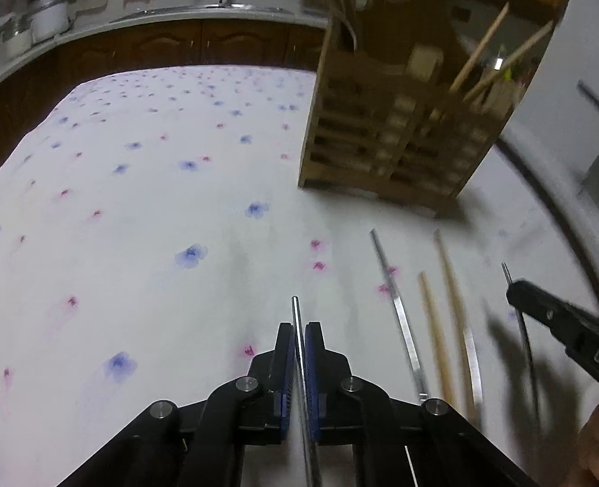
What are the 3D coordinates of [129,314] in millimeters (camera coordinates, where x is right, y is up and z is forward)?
(-95, -38, 132)

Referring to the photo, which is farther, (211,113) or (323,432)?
(211,113)

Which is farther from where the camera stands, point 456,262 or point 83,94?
point 83,94

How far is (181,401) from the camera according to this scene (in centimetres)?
11.1

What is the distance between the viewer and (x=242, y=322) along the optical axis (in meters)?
0.145

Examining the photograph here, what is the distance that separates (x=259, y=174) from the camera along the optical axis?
225 mm

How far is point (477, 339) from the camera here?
165 millimetres

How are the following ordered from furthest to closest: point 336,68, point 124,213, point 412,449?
1. point 124,213
2. point 336,68
3. point 412,449

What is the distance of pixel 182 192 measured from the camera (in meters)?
0.196

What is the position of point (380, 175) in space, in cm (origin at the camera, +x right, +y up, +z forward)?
(6.5, 5.5, 21.2)

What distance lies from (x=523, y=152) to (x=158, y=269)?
0.613m

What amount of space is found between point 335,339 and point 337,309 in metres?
0.019

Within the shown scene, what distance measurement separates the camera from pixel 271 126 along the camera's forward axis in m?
0.279

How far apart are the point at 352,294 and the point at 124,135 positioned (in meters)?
0.264

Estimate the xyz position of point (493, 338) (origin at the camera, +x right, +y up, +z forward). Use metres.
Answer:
(0.150, -0.071, 0.168)

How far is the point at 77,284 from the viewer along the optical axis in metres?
0.132

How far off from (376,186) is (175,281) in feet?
0.550

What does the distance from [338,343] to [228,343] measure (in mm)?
60

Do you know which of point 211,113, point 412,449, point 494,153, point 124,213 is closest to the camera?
point 412,449

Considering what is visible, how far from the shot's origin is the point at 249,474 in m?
0.095

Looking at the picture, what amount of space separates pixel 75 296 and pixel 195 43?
1.144 metres

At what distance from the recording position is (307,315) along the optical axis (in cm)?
15.5
